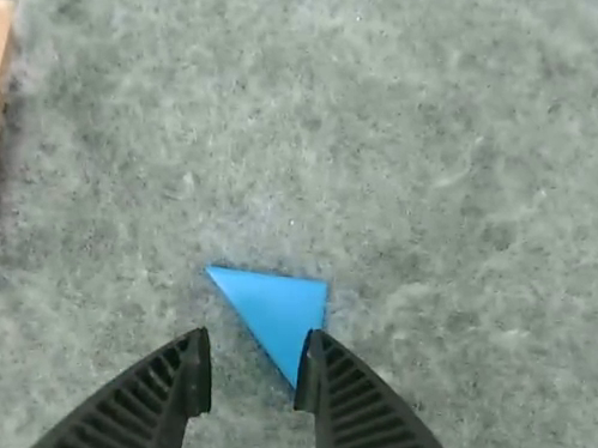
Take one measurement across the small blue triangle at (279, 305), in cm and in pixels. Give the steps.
Real size ≈ 2.2 cm
Endpoints: (249, 328), (313, 280)
Apparent size = sqrt((313 - 249)^2 + (328 - 280)^2) = 80 px
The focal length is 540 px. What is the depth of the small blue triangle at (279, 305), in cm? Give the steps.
Distance = focal length * real size / apparent size = 540 * 2.2 / 80 = 14.8 cm
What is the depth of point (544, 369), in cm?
16.7
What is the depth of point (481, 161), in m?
0.169
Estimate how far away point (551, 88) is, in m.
0.175
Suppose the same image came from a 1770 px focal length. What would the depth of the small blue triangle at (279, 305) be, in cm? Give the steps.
Distance = focal length * real size / apparent size = 1770 * 2.2 / 80 = 48.7 cm
